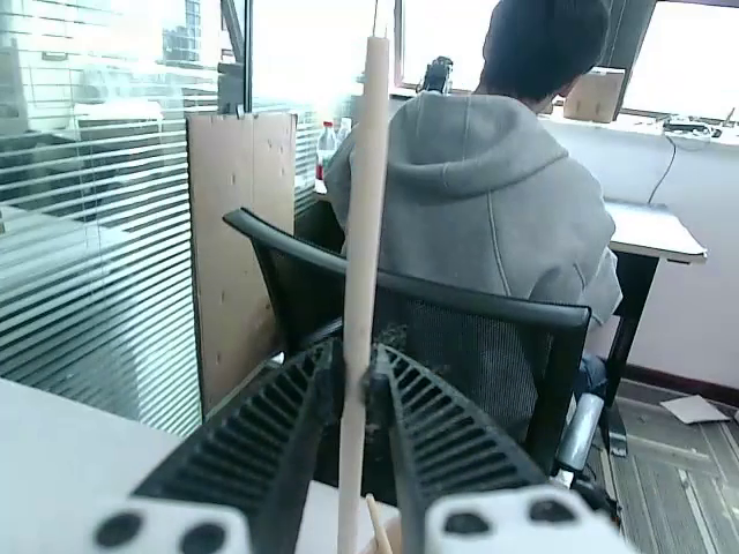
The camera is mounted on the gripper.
Depth-wise, pixel [16, 444] or pixel [2, 68]: which comes first?
Answer: Pixel [16, 444].
Looking at this photo, what's the depth of pixel [239, 188] (mm)?
Answer: 1239mm.
What distance is pixel [708, 412] from the camera at (mm)?
Answer: 2004mm.
How far off is pixel [516, 82] from pixel [239, 188] (mm)?
Answer: 701mm.
How do pixel [540, 453] and pixel [516, 82] compare, which is closer to the camera?
Answer: Pixel [540, 453].
